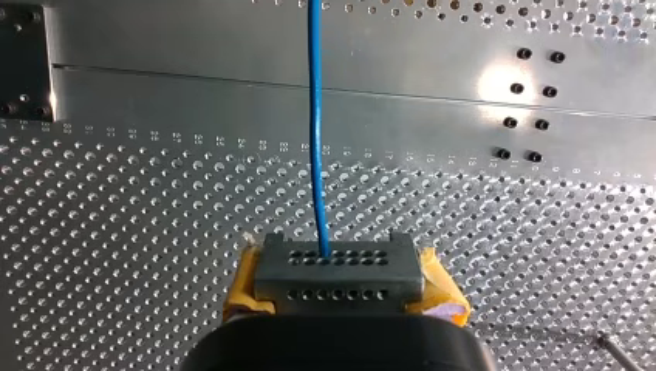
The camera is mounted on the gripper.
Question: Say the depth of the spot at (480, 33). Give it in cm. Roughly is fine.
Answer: 41 centimeters

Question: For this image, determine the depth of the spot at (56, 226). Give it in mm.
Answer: 461 millimeters

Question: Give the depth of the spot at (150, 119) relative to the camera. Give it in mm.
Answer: 430 millimeters

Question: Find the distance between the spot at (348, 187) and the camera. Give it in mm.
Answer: 451 millimeters

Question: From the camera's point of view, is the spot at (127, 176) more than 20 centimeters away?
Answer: yes

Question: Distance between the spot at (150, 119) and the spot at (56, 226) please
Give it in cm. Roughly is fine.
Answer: 15 centimeters

